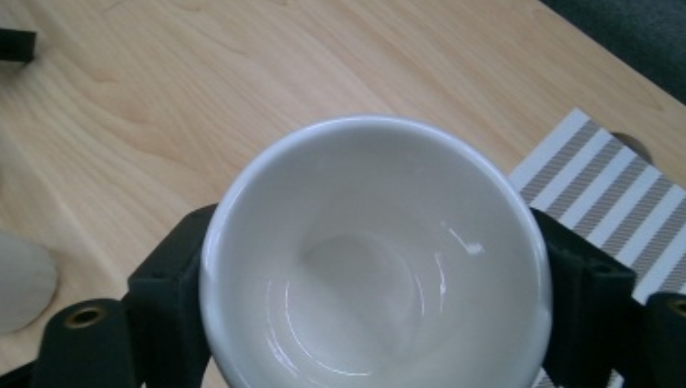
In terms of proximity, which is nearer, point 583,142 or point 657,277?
point 657,277

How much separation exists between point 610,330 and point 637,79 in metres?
0.372

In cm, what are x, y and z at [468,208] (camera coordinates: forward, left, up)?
(8.7, -2.7, -0.3)

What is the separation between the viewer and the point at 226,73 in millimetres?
325

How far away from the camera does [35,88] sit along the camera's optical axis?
0.308m

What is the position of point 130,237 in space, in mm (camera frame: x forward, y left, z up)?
(272, 150, -31)

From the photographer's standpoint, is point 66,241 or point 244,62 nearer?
point 66,241

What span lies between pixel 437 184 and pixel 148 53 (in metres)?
0.323

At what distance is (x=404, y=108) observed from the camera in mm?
324

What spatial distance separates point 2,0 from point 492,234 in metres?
0.452

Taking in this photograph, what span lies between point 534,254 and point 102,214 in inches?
11.36

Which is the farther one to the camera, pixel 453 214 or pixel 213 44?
pixel 213 44

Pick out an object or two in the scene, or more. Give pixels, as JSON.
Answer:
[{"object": "cup", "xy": [377, 261]}]

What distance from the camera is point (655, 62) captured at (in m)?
1.058

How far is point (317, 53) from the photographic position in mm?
338

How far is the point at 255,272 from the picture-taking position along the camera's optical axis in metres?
0.087

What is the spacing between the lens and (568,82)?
34.5cm

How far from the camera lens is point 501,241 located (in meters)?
0.083
